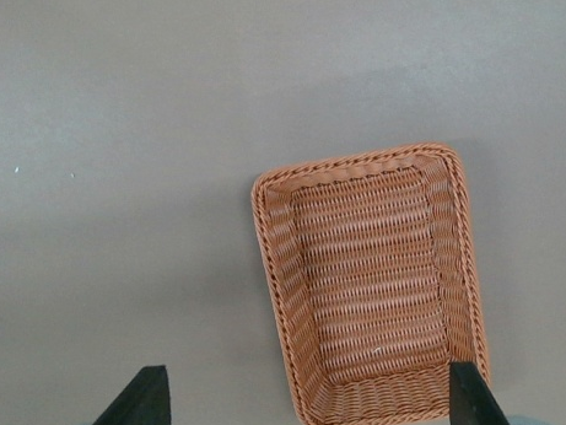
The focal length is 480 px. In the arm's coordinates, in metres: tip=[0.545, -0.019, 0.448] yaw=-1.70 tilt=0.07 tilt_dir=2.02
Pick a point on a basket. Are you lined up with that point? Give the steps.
Basket: at (365, 236)
Spot straight below the gripper: (350, 191)
Error right in the picture ≈ 0.018 m
Error up in the picture ≈ -0.057 m
Picture right, in the arm's axes = (cos(yaw), sin(yaw)) = (cos(-1.70), sin(-1.70)) = (-0.129, -0.992)
Picture up, in the arm's axes = (-sin(yaw), cos(yaw)) = (0.992, -0.129)
Move = error right × picture right + error up × picture up = 0.018 × (-0.129, -0.992) + (-0.057) × (0.992, -0.129) = (-0.059, -0.011) m
Target = tip + move = (0.545, -0.019) + (-0.059, -0.011) = (0.486, -0.030) m
Length of the move = √((-0.059)² + (-0.011)²) = 0.060 m
Lined up (within 0.02 m)? 0.060 ≥ 0.02, so no
